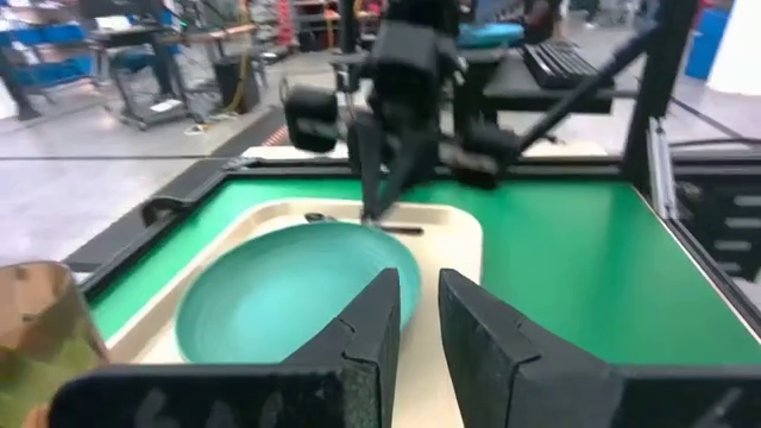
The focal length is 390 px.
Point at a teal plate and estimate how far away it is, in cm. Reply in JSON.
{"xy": [281, 284], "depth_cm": 47.2}
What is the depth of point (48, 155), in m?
3.73
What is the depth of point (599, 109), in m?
0.91
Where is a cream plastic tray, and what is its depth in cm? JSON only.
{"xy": [447, 244], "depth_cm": 53.5}
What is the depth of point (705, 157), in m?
0.64
